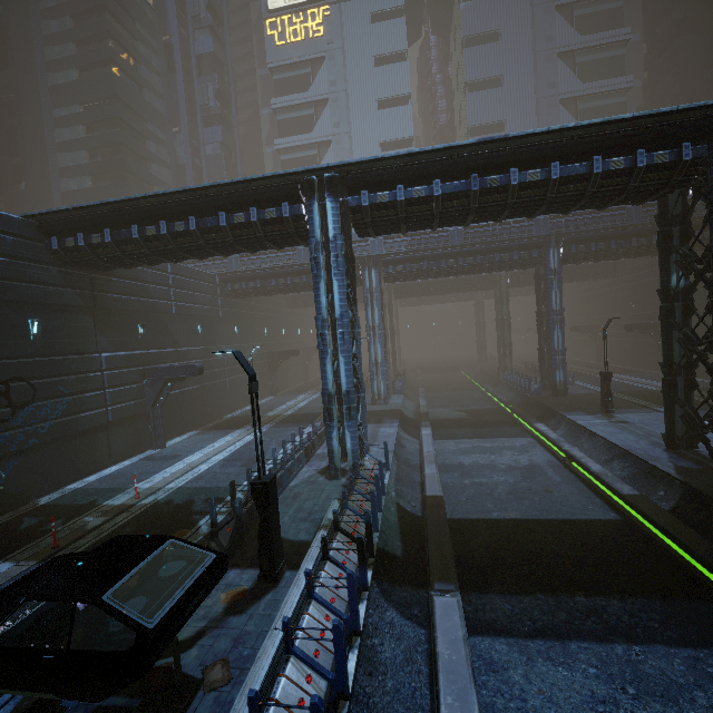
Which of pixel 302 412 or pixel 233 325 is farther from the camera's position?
pixel 233 325

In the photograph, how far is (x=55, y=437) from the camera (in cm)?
1583

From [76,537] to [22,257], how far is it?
1177 centimetres

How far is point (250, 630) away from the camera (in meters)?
7.22

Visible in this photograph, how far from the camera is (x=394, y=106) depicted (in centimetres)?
5178

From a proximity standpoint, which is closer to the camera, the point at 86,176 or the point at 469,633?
the point at 469,633

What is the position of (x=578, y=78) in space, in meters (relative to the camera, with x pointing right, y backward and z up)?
(29.91, -47.97, 37.40)

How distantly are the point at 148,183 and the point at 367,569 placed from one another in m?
52.2

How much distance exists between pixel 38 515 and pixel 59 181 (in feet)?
149

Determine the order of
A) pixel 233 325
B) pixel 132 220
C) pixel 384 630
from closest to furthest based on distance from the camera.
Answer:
pixel 384 630
pixel 132 220
pixel 233 325

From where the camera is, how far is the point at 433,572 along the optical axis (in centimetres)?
905

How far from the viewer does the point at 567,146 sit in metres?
12.1

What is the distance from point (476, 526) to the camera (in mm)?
12297

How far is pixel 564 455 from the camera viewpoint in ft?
57.5

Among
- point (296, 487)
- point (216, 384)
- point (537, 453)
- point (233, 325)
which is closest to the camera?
point (296, 487)

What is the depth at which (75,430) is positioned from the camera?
55.0 ft

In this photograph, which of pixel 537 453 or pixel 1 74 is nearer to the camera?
pixel 537 453

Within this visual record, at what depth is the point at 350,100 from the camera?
52438mm

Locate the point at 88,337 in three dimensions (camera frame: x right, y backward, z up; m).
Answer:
(-13.55, -18.03, 0.99)

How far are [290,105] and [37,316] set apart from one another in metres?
53.0

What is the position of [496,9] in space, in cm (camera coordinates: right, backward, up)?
(1901, -4847, 4718)

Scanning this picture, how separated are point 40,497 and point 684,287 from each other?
28.0m

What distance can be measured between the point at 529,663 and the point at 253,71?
91.4 meters
